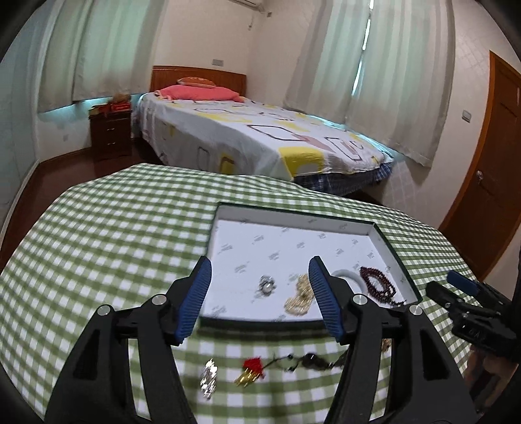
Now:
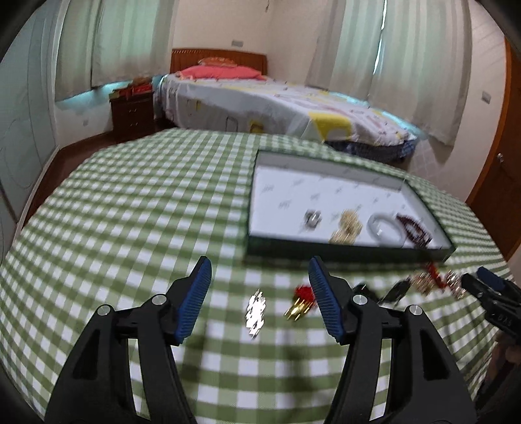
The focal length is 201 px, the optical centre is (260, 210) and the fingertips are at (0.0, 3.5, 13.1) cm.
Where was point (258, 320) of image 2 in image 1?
[211, 385]
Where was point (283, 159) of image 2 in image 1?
[245, 211]
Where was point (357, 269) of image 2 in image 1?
[309, 335]
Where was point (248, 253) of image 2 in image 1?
[202, 325]
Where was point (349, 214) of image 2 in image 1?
[304, 281]
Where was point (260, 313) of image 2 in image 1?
[213, 380]
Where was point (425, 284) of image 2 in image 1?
[382, 343]
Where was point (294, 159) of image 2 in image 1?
[257, 210]
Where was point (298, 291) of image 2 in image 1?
[247, 362]
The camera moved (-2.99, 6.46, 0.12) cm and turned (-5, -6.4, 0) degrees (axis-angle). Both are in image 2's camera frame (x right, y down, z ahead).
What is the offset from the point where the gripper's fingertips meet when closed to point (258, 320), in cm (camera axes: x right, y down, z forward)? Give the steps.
In image 1: (211, 385)
Lens distortion: too large to triangulate
Depth by eye ~ 15.2 cm
Right of the camera ~ -0.2 cm
Down from the camera ~ 9.3 cm
Offset = (right, down, depth) - fingertips = (-0.2, 9.3, 15.2) - (0.0, 3.5, 13.1) = (-0.2, 5.8, 2.1) cm
Between the fingers? no
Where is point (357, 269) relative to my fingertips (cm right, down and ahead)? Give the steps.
In image 1: (309, 335)
Lens distortion: too large to triangulate
Depth by eye ~ 20.6 cm
Right of the camera ~ 11.1 cm
Down from the camera ~ 6.8 cm
Offset = (right, down, depth) - fingertips = (11.1, 6.8, 20.6) - (0.0, 3.5, 13.1) = (11.1, 3.3, 7.5) cm
Between the fingers? no
